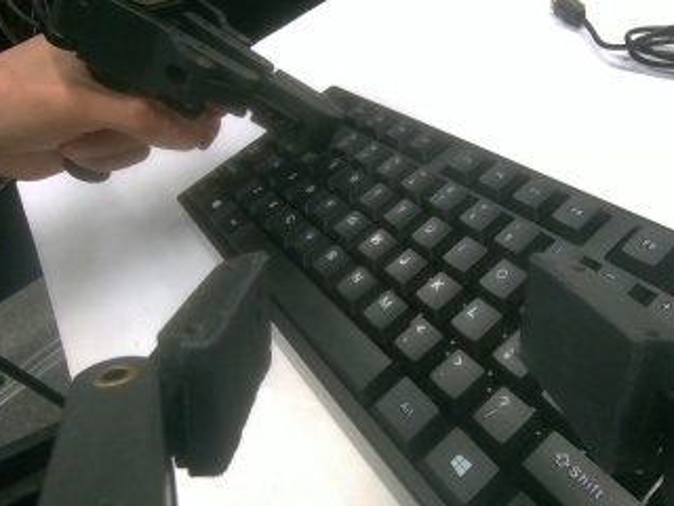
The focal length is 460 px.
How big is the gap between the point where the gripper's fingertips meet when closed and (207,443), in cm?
5.7

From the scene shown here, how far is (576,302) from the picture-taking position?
0.08 metres

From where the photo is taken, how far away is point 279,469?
0.17 meters

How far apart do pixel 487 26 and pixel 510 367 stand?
0.29 meters

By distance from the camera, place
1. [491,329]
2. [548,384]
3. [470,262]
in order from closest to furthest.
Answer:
1. [548,384]
2. [491,329]
3. [470,262]

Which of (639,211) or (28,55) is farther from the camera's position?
(28,55)

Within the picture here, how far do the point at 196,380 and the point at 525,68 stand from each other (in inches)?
11.58

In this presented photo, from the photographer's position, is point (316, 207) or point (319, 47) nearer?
point (316, 207)

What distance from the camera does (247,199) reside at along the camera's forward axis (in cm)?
25.4

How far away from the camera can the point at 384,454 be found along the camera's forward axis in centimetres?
14.6

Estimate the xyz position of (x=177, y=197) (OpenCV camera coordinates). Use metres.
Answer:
(-0.097, -0.034, 0.286)

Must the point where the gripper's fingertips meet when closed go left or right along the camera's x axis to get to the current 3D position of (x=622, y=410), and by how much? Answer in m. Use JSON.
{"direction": "right", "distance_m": 0.029}

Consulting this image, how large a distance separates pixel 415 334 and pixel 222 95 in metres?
0.13

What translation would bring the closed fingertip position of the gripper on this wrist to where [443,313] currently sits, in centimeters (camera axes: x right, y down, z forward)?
(2.6, 1.5, 5.4)

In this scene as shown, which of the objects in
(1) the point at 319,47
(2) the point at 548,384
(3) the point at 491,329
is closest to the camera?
(2) the point at 548,384

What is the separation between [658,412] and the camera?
66mm

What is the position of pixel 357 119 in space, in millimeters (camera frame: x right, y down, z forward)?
(12, -78, 267)

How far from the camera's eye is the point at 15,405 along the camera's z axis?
1.12 meters

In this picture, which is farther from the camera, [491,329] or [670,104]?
[670,104]

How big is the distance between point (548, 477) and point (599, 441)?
60mm

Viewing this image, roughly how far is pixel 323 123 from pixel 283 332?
102mm

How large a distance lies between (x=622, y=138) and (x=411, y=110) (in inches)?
4.87

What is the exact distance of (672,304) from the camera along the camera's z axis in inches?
5.43

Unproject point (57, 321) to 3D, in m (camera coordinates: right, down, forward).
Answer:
(-0.159, 0.039, 0.266)

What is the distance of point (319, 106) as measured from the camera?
0.22m

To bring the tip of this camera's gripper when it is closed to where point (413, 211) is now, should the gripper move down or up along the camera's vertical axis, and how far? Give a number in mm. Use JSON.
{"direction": "up", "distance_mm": 25}

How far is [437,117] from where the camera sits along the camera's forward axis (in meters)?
0.28
